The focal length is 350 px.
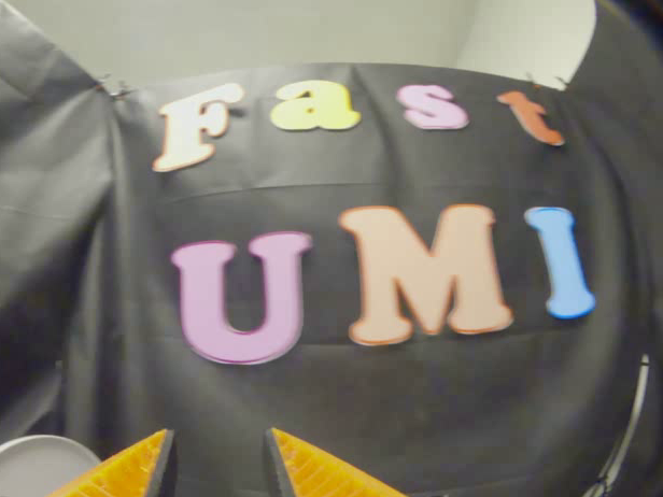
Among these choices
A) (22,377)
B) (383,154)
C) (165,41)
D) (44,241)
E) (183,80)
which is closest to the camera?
(22,377)

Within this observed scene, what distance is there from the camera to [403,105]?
0.917 metres

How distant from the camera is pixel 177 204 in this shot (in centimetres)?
79.8

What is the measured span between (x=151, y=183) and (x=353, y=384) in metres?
0.764

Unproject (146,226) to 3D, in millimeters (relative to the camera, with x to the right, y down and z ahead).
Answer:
(-453, -70, 775)

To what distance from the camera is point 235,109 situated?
0.936 metres

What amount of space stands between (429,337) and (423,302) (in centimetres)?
7.9

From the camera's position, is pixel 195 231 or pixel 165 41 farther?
pixel 165 41

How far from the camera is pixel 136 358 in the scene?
2.055 ft

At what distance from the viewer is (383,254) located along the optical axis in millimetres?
724

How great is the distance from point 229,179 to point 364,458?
0.784 metres

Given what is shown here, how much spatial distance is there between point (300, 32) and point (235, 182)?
1.624 m

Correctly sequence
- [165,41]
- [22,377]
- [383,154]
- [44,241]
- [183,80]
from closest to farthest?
[22,377]
[44,241]
[383,154]
[183,80]
[165,41]

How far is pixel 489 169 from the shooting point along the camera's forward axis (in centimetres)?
81.9

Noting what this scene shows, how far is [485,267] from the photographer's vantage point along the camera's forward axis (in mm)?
709

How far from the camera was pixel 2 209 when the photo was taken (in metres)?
0.525

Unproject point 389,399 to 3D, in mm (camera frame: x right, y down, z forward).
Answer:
(129, 321, 603)

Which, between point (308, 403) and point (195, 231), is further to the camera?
point (195, 231)

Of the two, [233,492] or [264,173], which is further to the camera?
[264,173]

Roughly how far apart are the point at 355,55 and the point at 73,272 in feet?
7.233

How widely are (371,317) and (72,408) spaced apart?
695 mm

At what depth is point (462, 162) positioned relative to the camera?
2.712ft

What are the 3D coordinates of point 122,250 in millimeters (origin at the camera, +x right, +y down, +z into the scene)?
(-504, -2, 735)
